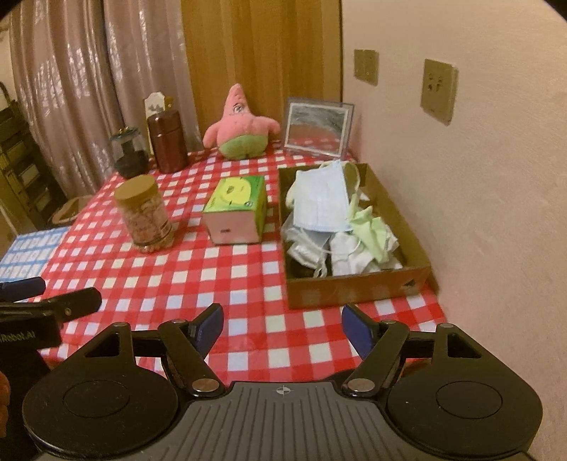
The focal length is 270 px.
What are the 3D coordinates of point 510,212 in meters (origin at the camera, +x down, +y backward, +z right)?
(-0.035, -0.212, 0.252)

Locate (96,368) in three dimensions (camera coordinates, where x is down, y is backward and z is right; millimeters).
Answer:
(37, -58, -55)

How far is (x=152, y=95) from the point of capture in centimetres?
120.4

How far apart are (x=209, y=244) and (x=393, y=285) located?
350 millimetres

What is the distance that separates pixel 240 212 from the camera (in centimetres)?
45.7

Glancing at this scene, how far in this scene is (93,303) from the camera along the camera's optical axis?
0.16m

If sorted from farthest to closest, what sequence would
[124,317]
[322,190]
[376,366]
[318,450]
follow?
[322,190] → [124,317] → [376,366] → [318,450]

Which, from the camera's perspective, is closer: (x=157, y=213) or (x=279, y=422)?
(x=279, y=422)

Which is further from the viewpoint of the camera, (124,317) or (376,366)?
(124,317)

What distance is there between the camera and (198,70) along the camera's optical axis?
0.71 meters

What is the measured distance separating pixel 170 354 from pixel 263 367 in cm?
27.5

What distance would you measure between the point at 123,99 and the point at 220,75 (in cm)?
121.8

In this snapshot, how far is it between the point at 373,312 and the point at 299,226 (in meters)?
0.17

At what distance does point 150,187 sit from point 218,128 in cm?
38.7

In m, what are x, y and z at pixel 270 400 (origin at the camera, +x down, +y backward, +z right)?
(0.038, -0.056, -0.003)

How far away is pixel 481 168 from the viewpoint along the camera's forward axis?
0.25 metres

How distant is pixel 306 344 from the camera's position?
343 mm

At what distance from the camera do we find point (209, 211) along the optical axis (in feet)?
1.50

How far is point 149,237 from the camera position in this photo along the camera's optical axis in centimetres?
49.1

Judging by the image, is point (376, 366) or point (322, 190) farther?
point (322, 190)

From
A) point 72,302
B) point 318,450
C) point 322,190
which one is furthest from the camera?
point 322,190

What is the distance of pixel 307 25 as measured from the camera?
63.3 cm

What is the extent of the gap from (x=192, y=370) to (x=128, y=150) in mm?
919
